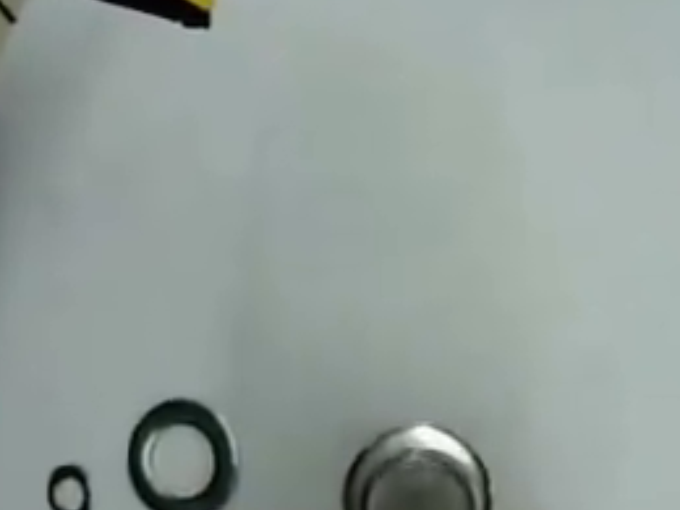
depth from camera for the surface at (513,192)
Answer in millimetres. Say it as you would aloud.
Answer:
one hundred sixty-six millimetres
Which object, the surface at (289,278) or the surface at (100,58), has more distance to the camera?
Answer:
the surface at (100,58)
Who's closer to the camera, the surface at (147,299) or the surface at (17,155)?
Answer:
the surface at (147,299)
